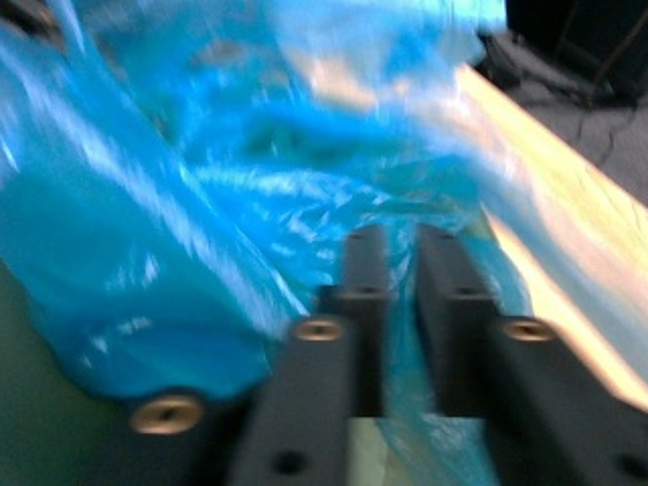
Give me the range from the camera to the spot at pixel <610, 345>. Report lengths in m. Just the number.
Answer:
0.32
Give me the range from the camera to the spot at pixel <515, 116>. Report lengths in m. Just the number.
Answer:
0.48
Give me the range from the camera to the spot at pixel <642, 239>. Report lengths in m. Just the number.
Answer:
0.37
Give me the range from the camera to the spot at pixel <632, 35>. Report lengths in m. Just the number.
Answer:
1.24
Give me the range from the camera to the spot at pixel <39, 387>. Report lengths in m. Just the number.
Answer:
0.21
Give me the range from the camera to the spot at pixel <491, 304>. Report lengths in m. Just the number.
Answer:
0.07
